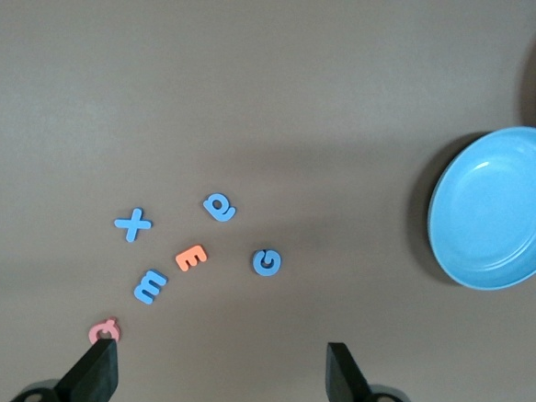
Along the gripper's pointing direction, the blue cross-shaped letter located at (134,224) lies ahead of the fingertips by 223 mm.
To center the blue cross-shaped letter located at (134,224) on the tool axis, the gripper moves 108 mm left and 43 mm up.
